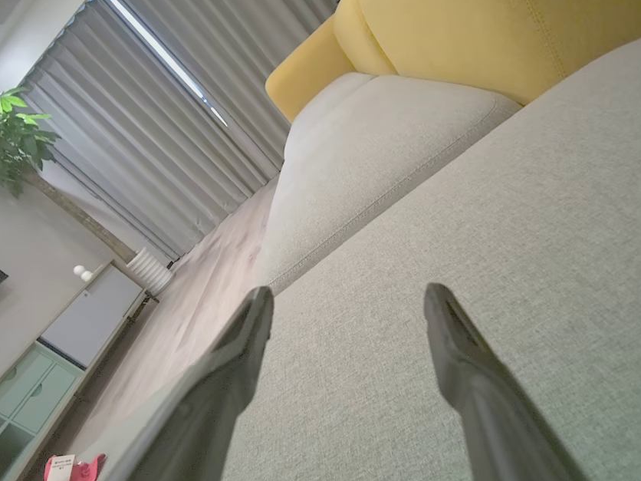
deeper object, the spot at pixel 543,223 vs the spot at pixel 60,125: spot at pixel 60,125
deeper of the spot at pixel 90,31 and the spot at pixel 419,232: spot at pixel 90,31
depth to the spot at pixel 205,206 (feet): 13.0
the spot at pixel 77,8 distance to camera (feet): 10.8
the spot at pixel 441,100 depth from viewpoint (feet): 2.3
